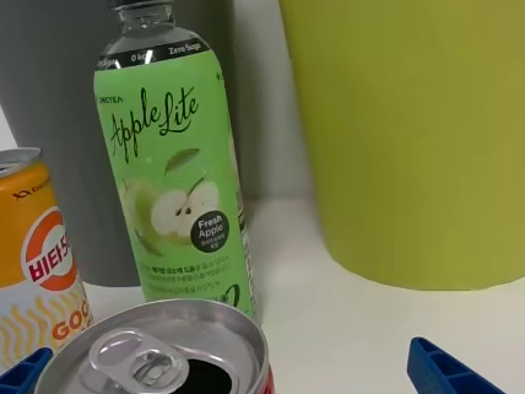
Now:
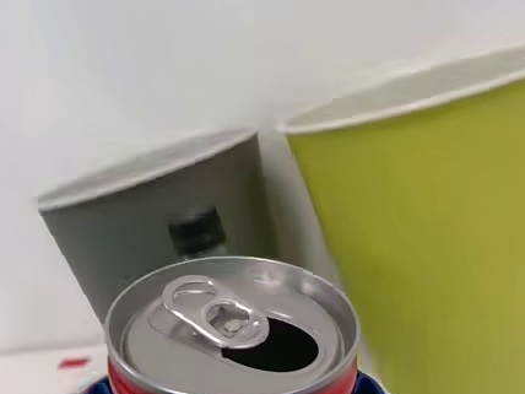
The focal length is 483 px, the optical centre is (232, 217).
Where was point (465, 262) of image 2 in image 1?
[461, 91]
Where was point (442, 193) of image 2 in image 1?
out of view
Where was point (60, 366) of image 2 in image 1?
out of view
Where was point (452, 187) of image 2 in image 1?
out of view
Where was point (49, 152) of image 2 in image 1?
out of view
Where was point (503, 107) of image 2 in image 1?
out of view
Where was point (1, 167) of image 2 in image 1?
out of view
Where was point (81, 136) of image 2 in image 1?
out of view
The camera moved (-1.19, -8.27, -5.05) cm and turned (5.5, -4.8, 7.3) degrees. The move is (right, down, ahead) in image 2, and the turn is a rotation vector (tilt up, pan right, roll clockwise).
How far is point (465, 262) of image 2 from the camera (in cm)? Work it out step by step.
In image 1: (461, 91)
Lens distortion: small
With the camera's turn undone = (461, 91) rotated by (-5.5, 4.8, -7.3) degrees = (491, 104)
Parallax in y = 104 - 262 = -158 px
Pixels from centre = 104 - 217 = -113 px
Depth = (focal length · move down - pixels from centre · move ahead) / parallax = (483 · (-8.27) - (-113) · (-5.05)) / (-158) = (-3994.41 - 570.65) / (-158) = -4565.06 / (-158) = 28.9 cm
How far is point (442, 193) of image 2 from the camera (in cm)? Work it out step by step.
In image 1: out of view, so can't triangulate
Depth ≈ 27.1 cm
